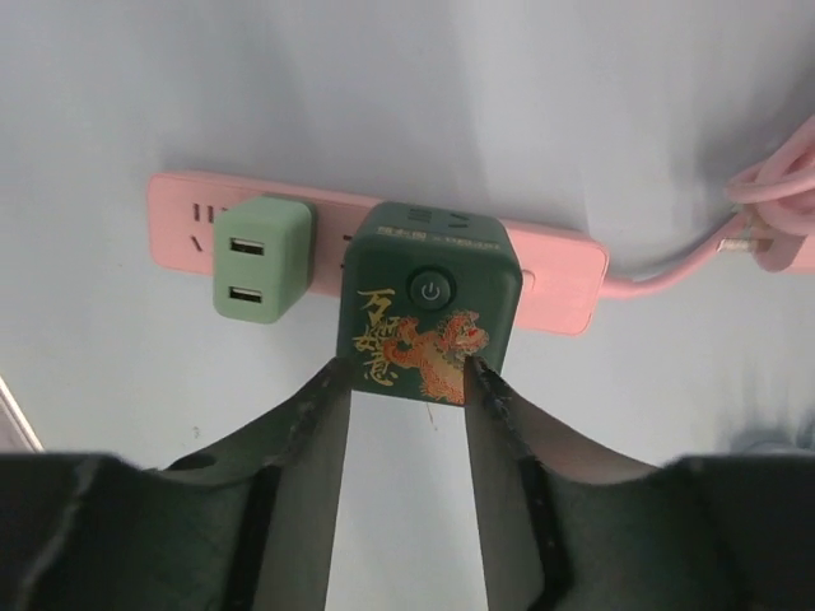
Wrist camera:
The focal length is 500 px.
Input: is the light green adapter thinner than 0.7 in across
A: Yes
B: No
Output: B: No
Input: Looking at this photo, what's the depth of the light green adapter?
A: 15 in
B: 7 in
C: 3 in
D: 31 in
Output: B: 7 in
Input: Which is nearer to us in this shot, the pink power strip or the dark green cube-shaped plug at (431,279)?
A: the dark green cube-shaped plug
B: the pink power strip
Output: A: the dark green cube-shaped plug
